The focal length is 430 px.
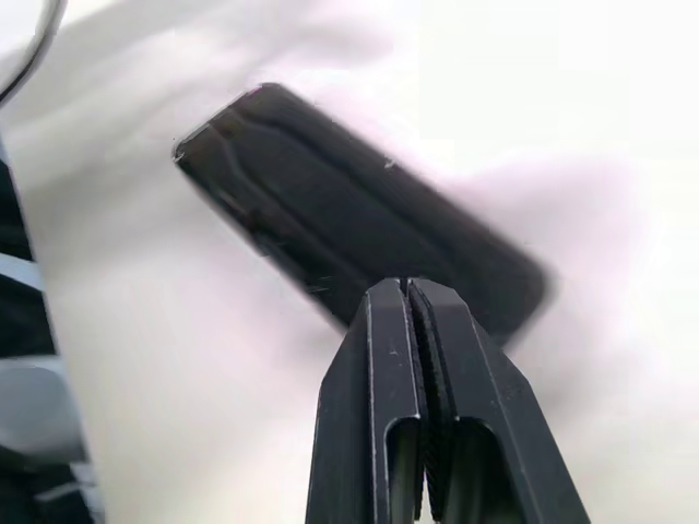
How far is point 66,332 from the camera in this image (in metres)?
0.235

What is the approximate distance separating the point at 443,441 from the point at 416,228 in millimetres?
113

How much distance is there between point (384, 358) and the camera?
0.066 metres

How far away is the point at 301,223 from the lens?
0.182 m

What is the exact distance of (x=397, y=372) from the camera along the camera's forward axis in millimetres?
63

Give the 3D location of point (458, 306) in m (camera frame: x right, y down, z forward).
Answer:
(0.020, 0.008, 0.077)

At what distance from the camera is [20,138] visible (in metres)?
0.307

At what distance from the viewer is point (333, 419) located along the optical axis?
0.198 feet

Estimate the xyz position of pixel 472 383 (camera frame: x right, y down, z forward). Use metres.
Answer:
(0.018, 0.017, 0.062)

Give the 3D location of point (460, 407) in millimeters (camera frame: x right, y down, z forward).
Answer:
(15, 20, 58)

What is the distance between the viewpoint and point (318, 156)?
0.647ft

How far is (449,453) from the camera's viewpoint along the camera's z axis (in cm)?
6.0

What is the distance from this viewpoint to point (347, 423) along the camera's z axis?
0.058 meters
